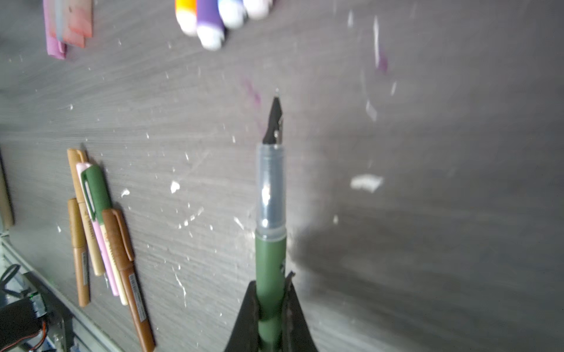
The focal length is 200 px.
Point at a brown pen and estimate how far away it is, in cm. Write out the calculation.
Pixel: (77, 231)
Edge pixels: (73, 198), (86, 305)
Size in pixels = sqrt((86 - 73)**2 + (305 - 198)**2) = 108 px
Real size ~ 13.6 cm
Depth = focal length * real size / size in pixels = 200 * 13.6 / 108 = 25.2 cm
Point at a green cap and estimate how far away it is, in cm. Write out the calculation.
Pixel: (92, 181)
Edge pixels: (88, 168), (103, 221)
Size in pixels = sqrt((103 - 88)**2 + (221 - 168)**2) = 55 px
Real size ~ 5.4 cm
Depth = focal length * real size / size in pixels = 200 * 5.4 / 55 = 19.6 cm
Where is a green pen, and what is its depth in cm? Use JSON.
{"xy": [98, 202], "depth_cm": 19.7}
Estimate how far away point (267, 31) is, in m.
0.107
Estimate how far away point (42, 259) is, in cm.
34.7
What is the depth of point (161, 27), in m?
0.146
